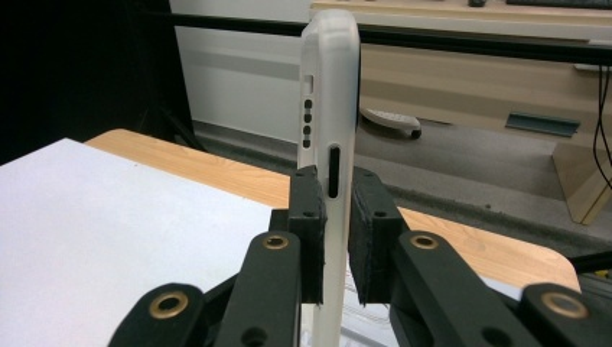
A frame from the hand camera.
**Of the spot at (52, 93) and the spot at (313, 260), which is a longer way from the camera?
a) the spot at (313, 260)
b) the spot at (52, 93)**
b

**Could you check which is nearer to the camera, the spot at (534, 68) or the spot at (481, 49)?
a) the spot at (481, 49)
b) the spot at (534, 68)**
a

**Does the spot at (529, 158) lie farther from the camera than the spot at (113, 42)?
a) No
b) Yes**
b

**At what distance from the camera does the spot at (77, 61) appear?
a) 1.214 meters
b) 0.584 meters**
a

**Estimate, in the real 3D scene, the distance from the spot at (313, 260) to the spot at (529, 158).
a) 1.985 meters
b) 4.095 meters
c) 8.445 meters
d) 17.418 meters**
a

